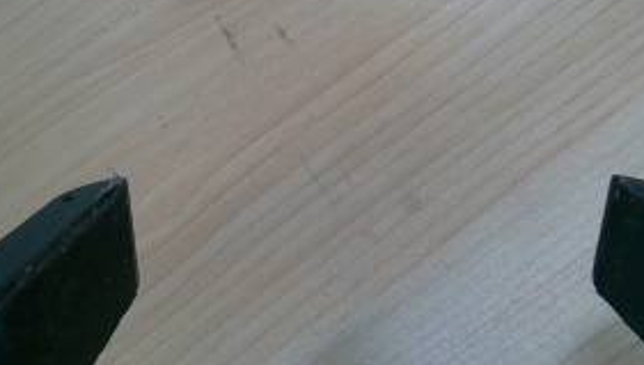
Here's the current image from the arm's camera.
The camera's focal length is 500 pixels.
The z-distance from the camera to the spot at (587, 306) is 12.7 centimetres.
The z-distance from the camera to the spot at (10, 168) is 23.2 centimetres.
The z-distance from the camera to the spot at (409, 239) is 15.0 centimetres.
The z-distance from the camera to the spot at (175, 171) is 19.5 centimetres.
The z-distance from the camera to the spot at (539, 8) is 17.3 centimetres.
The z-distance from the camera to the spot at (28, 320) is 6.3 centimetres.
